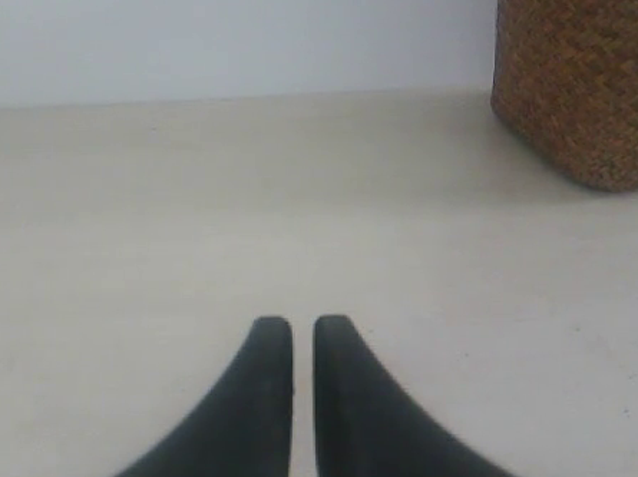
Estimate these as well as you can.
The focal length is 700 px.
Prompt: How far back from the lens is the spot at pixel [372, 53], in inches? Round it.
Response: 26

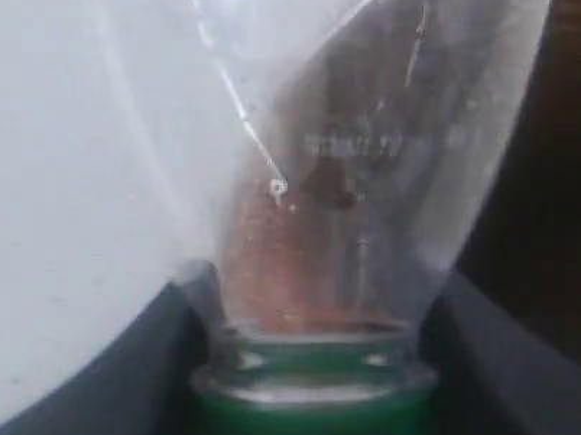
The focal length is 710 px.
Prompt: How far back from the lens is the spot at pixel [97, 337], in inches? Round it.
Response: 15

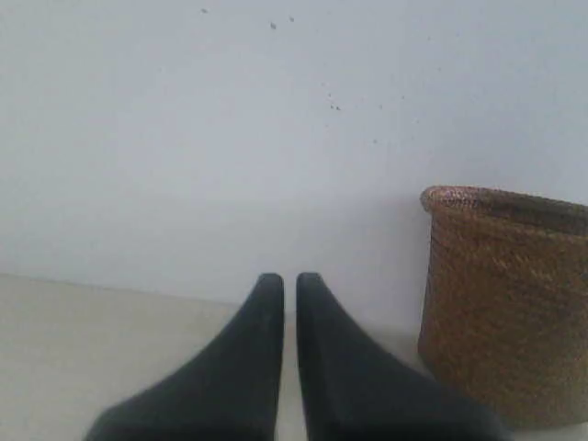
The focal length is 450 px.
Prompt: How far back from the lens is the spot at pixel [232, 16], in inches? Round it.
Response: 24

